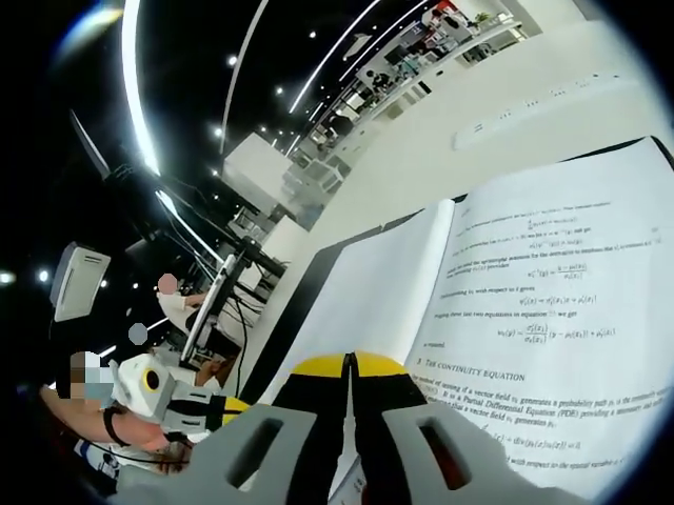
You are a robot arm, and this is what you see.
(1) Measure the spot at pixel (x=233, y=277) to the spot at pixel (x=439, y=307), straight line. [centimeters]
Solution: Around 47.8 cm.
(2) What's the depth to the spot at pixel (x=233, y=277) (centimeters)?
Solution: Around 47.3 cm.
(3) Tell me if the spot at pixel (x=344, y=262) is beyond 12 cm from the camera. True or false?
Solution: True.
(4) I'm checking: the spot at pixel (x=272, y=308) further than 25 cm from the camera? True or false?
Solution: True.
